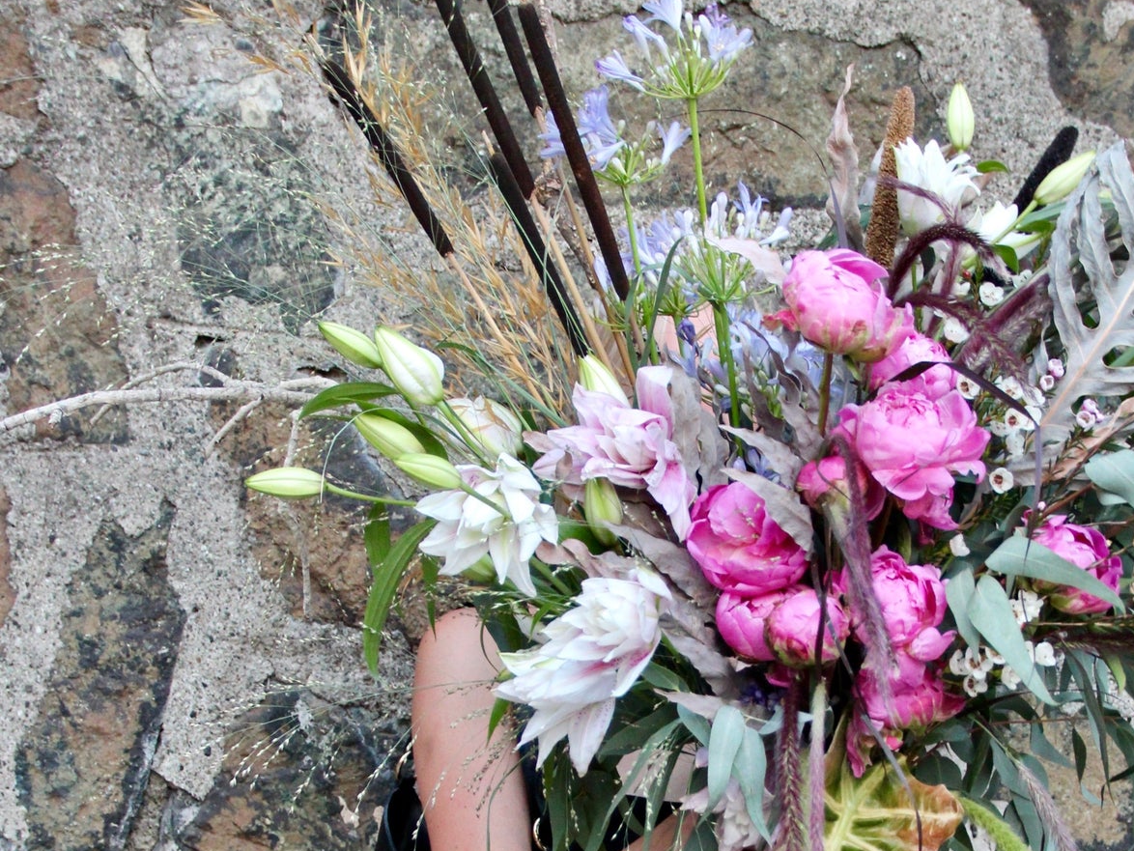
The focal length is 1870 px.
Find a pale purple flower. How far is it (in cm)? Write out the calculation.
Position in the image: (586, 664)
Opposite edges: (525, 745), (646, 570)
Apparent size = √((646 - 525)² + (745 - 570)²) = 213 px
Actual size ≈ 12.2 cm
Depth = focal length · actual size / apparent size = 1870 · 12.2 / 213 = 107.1 cm
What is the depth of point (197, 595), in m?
1.477
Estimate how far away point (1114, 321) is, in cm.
111.1
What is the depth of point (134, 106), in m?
1.470
